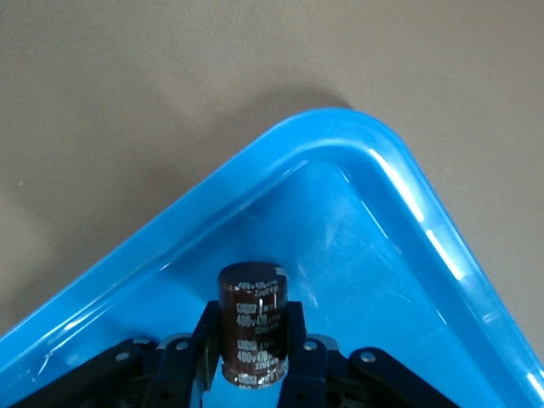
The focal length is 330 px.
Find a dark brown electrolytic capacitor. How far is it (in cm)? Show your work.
Position in the image: (252, 286)
Endpoints: (252, 262), (252, 388)
Size in pixels = 388 - 262 = 126 px
Real size ≈ 5.2 cm
Depth = focal length * real size / size in pixels = 330 * 5.2 / 126 = 13.6 cm
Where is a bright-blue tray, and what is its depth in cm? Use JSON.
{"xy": [327, 199], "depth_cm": 15.6}
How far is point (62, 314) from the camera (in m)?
0.144
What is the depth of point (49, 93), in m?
0.144
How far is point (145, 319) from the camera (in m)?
0.178
